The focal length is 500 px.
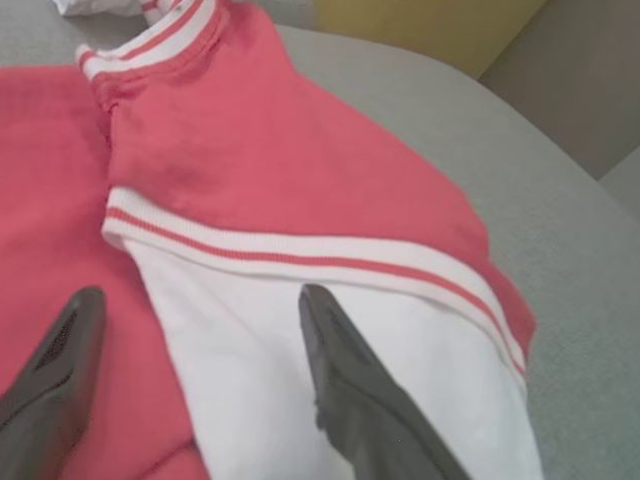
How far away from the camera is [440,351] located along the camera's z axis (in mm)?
132

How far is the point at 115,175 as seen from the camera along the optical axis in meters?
0.140

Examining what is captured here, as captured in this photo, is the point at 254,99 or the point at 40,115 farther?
the point at 254,99

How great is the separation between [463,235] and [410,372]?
0.180 feet

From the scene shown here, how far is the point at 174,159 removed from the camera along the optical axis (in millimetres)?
151

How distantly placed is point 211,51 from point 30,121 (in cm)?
8.9

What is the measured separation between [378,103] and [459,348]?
0.915ft

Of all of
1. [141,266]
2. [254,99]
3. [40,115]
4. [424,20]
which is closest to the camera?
[141,266]

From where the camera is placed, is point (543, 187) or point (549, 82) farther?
point (549, 82)

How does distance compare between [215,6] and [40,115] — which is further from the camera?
[215,6]

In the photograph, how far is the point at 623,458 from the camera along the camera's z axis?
254 mm

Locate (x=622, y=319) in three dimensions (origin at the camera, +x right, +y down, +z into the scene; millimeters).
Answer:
(183, 50, 348)

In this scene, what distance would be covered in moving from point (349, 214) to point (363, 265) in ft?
0.065

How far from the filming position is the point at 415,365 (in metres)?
0.127

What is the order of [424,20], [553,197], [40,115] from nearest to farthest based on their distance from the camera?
1. [40,115]
2. [553,197]
3. [424,20]

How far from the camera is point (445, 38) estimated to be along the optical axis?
0.711m

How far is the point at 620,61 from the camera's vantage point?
75.2 centimetres

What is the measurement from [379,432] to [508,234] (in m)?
0.280

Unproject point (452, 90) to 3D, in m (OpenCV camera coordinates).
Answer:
(0.119, -0.137, 0.502)

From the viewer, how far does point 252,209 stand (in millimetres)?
150

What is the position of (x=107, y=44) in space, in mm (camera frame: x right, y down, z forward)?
(-106, -100, 236)

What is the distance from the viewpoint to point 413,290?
14.0 cm

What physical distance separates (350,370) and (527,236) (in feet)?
0.954
